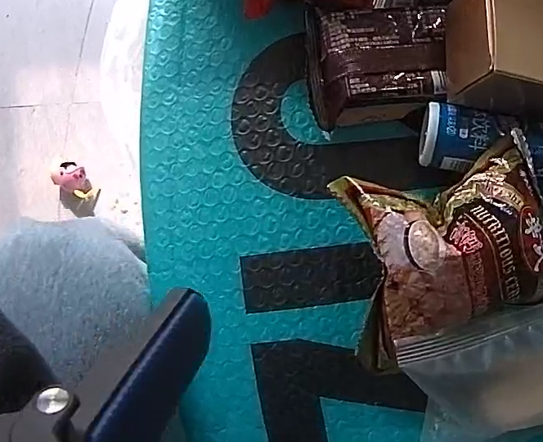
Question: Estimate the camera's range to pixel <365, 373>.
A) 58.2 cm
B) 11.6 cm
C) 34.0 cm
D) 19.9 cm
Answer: D

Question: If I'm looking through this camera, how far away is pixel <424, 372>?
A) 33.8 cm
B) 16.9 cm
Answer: B

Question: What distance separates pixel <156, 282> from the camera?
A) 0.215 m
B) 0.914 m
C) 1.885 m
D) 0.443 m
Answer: A

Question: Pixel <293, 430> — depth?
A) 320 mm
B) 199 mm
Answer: B

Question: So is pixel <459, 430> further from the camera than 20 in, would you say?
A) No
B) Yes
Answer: A

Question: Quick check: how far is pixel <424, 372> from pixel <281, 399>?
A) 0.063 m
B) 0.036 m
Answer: A

